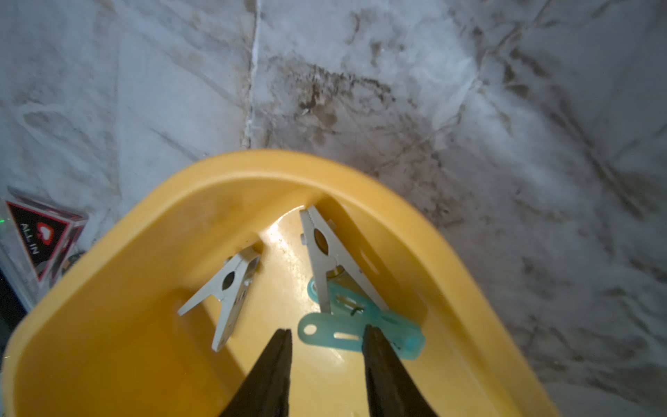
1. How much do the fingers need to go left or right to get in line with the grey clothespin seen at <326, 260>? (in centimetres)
Best guess: 0.2 centimetres left.
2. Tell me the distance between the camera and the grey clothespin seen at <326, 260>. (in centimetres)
I'd say 11.0 centimetres.
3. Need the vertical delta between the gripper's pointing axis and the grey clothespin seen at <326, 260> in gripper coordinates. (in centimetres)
1.8 centimetres up in the tool frame.
